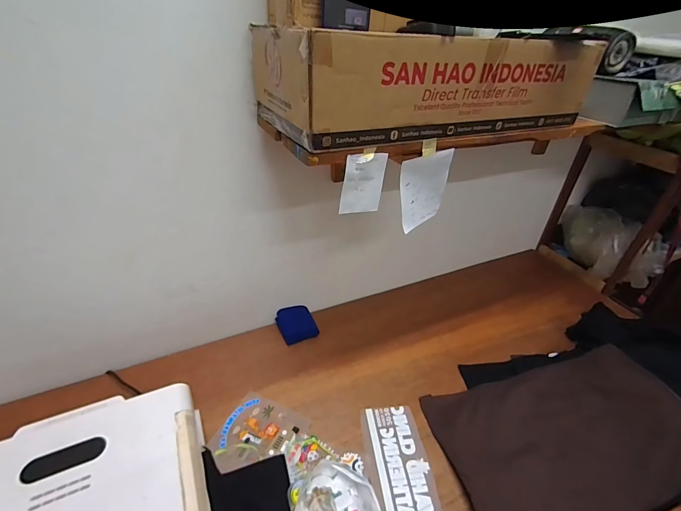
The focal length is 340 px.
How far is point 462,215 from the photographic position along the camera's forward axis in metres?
1.525

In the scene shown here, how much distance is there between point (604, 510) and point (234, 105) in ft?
3.667

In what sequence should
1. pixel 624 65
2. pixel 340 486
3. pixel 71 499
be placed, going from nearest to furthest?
pixel 71 499 < pixel 340 486 < pixel 624 65

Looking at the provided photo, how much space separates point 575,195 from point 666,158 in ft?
1.114

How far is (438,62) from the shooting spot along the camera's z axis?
530mm

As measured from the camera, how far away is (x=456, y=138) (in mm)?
627

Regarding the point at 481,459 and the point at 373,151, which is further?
the point at 481,459

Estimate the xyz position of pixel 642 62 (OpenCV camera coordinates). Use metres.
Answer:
(0.696, -0.445, 0.793)

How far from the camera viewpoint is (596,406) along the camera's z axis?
2.583ft

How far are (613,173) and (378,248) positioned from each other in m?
1.099

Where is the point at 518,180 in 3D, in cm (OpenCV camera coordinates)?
(74.6, -31.4, 144.5)

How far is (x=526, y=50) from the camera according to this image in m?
0.590

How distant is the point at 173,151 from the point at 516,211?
1.382m

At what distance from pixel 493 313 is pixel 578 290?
0.425 metres

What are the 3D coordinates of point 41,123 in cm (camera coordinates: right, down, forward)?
(-43.0, -18.9, 49.5)

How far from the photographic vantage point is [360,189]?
593 mm

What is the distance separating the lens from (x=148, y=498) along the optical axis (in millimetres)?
561

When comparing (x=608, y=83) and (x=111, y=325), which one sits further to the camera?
(x=111, y=325)

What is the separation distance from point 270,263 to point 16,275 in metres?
0.557

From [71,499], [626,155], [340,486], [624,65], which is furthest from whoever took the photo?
[626,155]

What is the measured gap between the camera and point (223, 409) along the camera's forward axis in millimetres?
883

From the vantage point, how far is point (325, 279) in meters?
1.141

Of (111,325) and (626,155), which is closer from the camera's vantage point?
(111,325)
